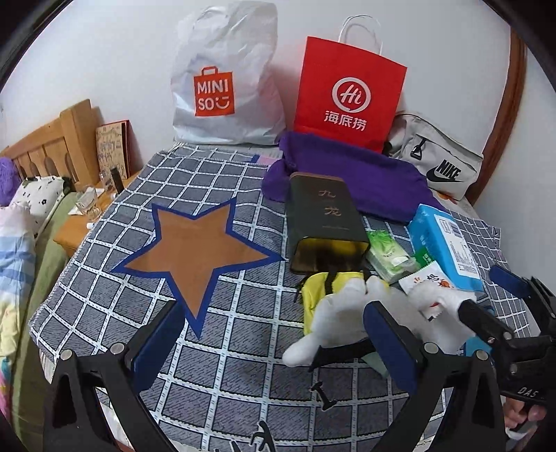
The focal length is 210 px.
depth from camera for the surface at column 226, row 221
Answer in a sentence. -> It's 275 mm away.
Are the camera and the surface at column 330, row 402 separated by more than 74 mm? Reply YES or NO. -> YES.
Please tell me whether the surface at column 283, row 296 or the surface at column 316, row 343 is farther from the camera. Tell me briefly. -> Looks like the surface at column 283, row 296.
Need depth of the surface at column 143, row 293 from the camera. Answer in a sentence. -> I'd say 194 mm.
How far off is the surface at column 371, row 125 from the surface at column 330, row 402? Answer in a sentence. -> I get 514 mm.
